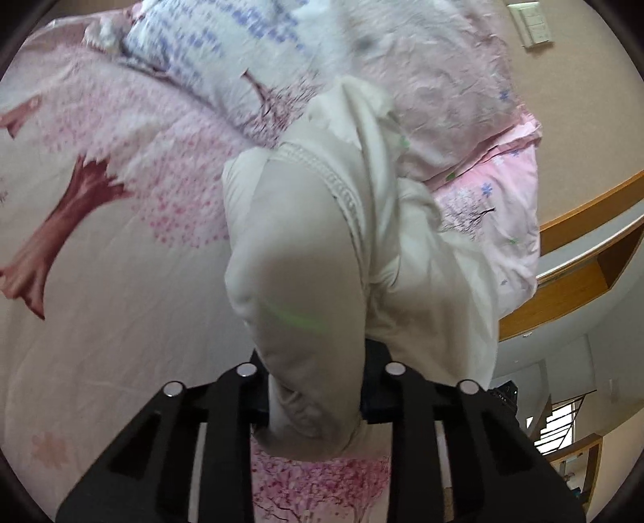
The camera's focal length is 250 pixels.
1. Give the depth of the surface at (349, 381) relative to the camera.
It's roughly 3.0in from the lens.
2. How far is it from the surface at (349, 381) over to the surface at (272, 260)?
Somewhere around 1.9in.
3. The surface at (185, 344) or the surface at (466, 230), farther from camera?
The surface at (466, 230) is the farther one.
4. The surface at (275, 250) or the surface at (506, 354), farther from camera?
The surface at (506, 354), by depth.
